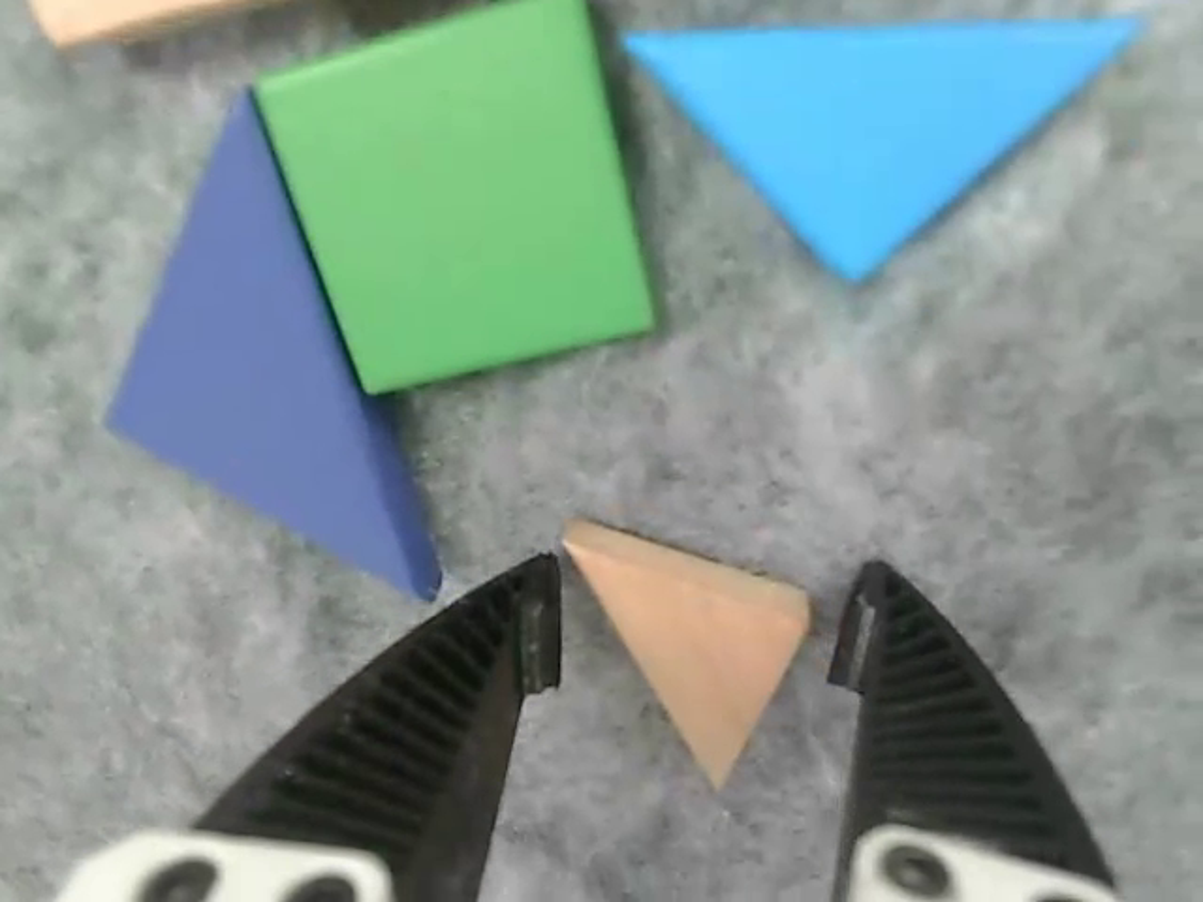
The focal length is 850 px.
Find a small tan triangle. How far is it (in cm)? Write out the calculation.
Pixel: (700, 651)
Edges: (634, 661), (770, 577)
Apparent size = sqrt((770 - 634)^2 + (661 - 577)^2) = 160 px
Real size: about 2.2 cm
Distance = focal length * real size / apparent size = 850 * 2.2 / 160 = 11.7 cm
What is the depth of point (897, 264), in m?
0.099
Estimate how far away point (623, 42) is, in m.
0.092
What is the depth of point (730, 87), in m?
0.088
